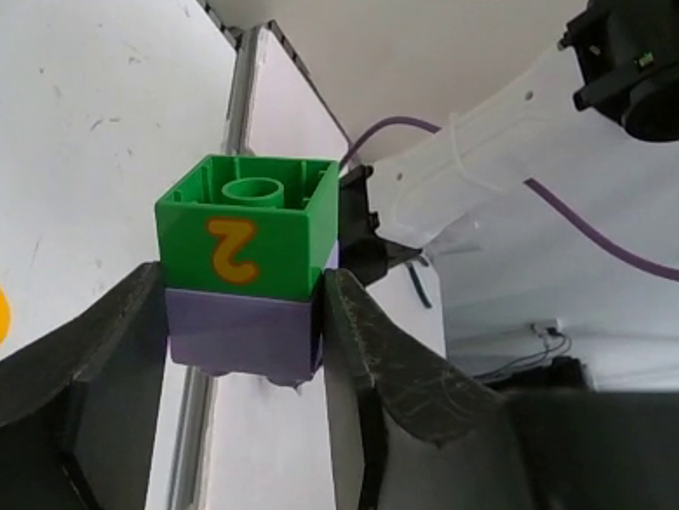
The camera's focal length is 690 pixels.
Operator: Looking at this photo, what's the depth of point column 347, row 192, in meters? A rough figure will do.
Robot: approximately 0.58 m
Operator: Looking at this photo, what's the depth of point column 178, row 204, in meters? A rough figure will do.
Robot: approximately 0.13 m
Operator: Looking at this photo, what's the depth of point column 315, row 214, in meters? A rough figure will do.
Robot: approximately 0.14 m
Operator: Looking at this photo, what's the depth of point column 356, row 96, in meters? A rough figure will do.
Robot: approximately 0.89 m
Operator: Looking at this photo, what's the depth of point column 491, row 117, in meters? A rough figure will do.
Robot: approximately 0.47 m
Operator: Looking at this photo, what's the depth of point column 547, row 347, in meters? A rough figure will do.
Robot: approximately 2.70 m
